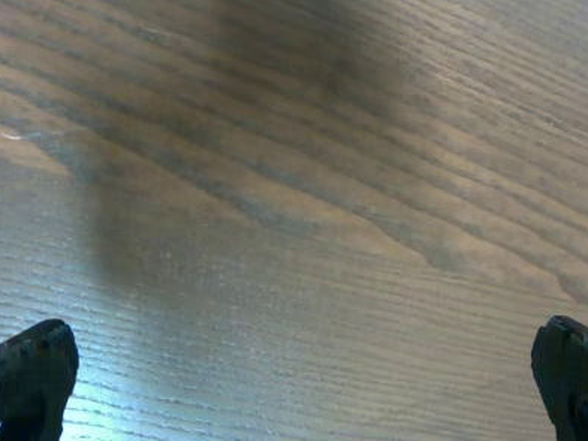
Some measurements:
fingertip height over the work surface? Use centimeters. 11.3
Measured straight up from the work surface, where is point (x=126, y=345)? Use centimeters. 0.0
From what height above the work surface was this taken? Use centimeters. 20.7
